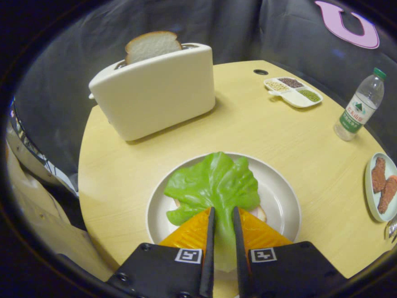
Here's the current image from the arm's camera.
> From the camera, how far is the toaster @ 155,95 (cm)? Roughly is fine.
It's about 22 cm away.
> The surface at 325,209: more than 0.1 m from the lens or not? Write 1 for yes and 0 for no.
1
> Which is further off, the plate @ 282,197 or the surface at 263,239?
The plate @ 282,197, it's more distant.
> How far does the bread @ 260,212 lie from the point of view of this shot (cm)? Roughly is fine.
It's 16 cm away.
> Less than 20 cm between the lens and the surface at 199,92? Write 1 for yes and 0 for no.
0
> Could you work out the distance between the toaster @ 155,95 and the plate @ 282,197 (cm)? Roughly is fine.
About 26 cm, straight-line.
